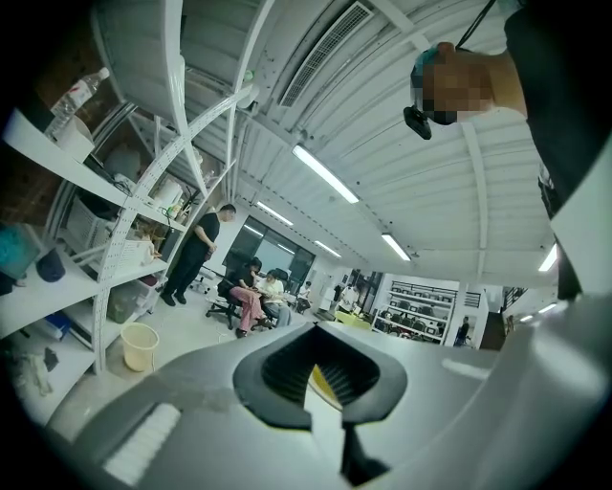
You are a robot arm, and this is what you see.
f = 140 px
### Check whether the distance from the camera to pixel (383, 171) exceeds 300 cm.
No.

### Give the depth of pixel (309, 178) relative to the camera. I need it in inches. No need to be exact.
It's 99 in away.

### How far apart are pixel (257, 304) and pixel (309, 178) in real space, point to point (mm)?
Approximately 2271 mm.

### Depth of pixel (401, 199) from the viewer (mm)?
That's 1998 mm.

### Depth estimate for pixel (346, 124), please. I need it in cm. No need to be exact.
Estimated at 135 cm.

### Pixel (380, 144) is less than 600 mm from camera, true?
No.

